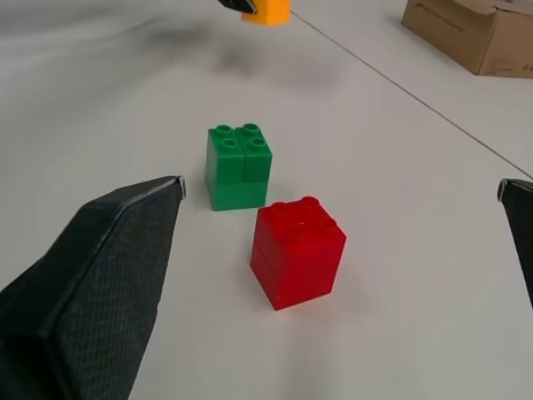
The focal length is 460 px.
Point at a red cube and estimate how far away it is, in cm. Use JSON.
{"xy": [299, 240], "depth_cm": 19.2}
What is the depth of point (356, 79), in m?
0.46
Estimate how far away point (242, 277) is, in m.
0.22
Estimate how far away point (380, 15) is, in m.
0.72
